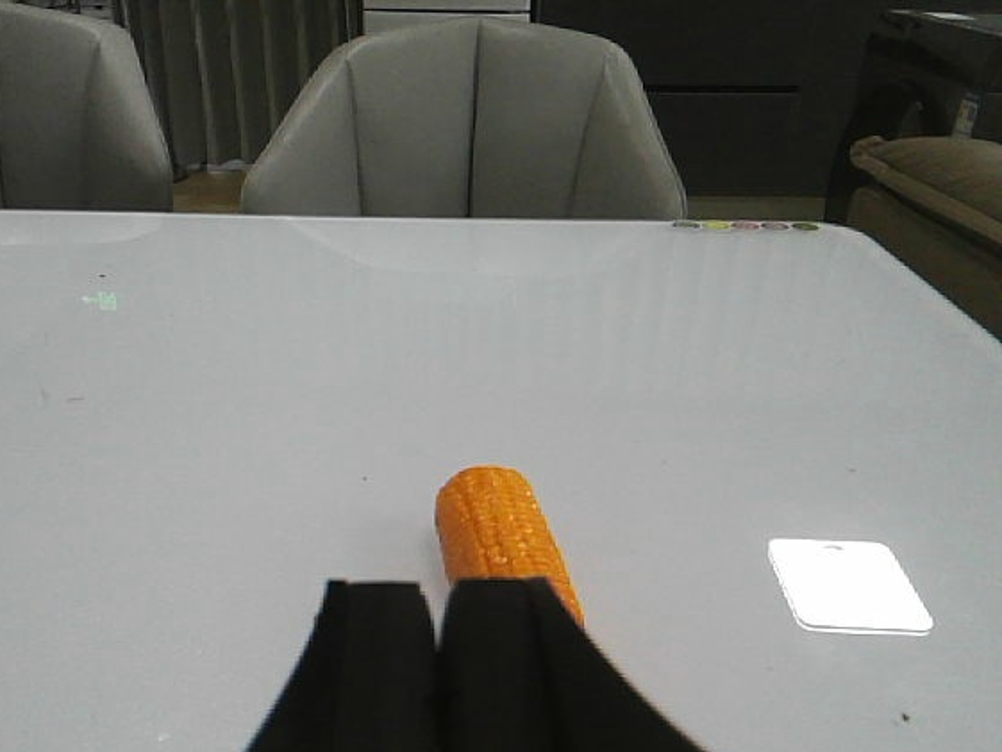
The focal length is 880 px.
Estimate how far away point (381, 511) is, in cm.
43.6
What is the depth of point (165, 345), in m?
0.601
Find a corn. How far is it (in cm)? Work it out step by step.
Pixel: (502, 526)
Opposite edges: (447, 573), (553, 536)
Size in the image = √((553 − 447)² + (573 − 536)²) = 112 px
True size ≈ 4.6 cm
Distance from the camera = focal length × true size / size in the image = 880 × 4.6 / 112 = 36.1 cm
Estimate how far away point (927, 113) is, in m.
1.682
